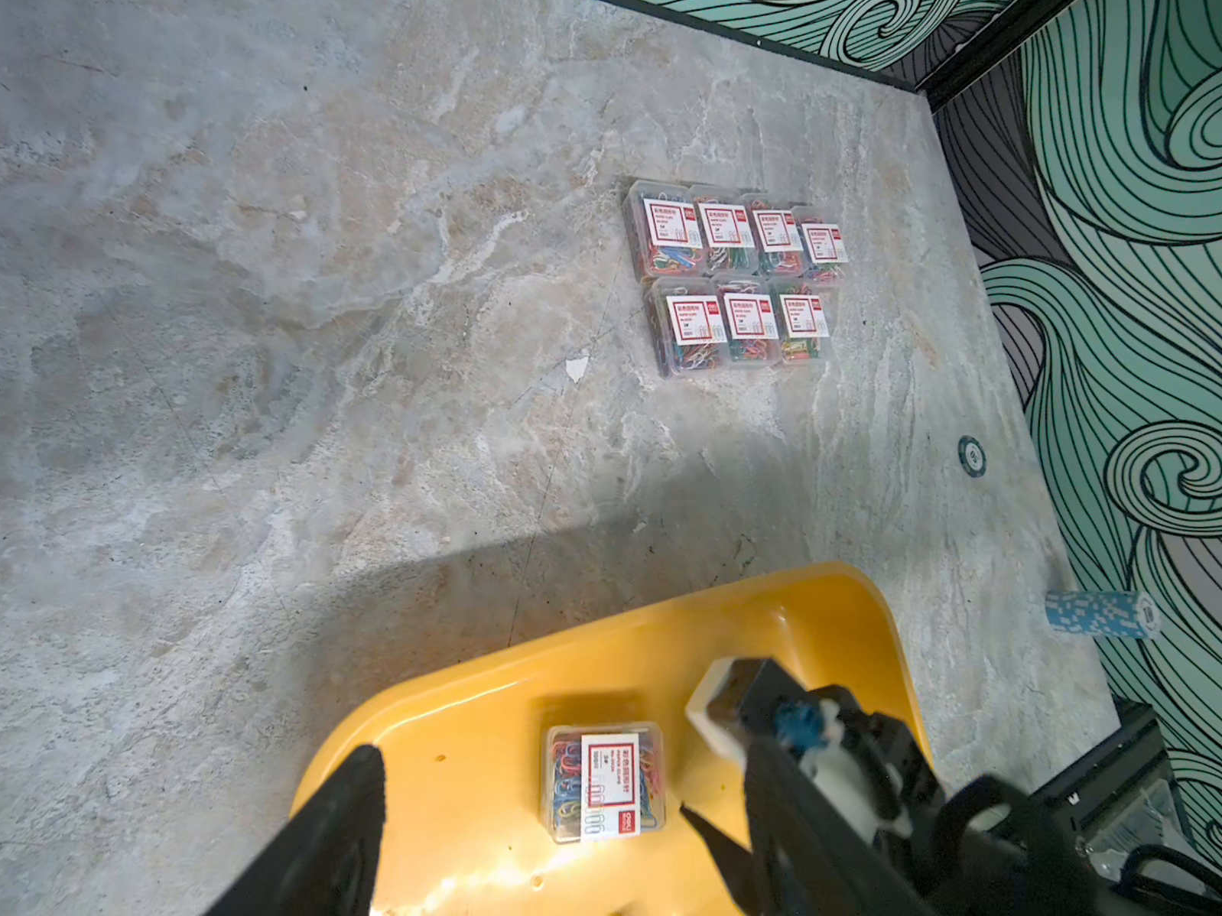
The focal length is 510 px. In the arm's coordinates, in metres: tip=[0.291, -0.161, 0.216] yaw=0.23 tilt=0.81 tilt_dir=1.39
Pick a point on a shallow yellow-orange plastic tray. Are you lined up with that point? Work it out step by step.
Shallow yellow-orange plastic tray: at (469, 853)
Where the gripper would land, going straight down: (439, 675)
Error right in the image ≈ 0.032 m
Error up in the image ≈ -0.090 m
Image right, in the arm's axes = (cos(yaw), sin(yaw)) = (cos(0.23), sin(0.23)) = (0.974, 0.228)
Image up, in the arm's axes = (-sin(yaw), cos(yaw)) = (-0.228, 0.974)
Move = error right × image right + error up × image up = 0.032 × (0.974, 0.228) + (-0.090) × (-0.228, 0.974) = (0.052, -0.080) m
Goal = tip + move = (0.291, -0.161) + (0.052, -0.080) = (0.343, -0.241) m
Distance to move = √(0.052² + (-0.080)²) = 0.095 m
Lined up (within 0.02 m)? 0.095 ≥ 0.02, so no
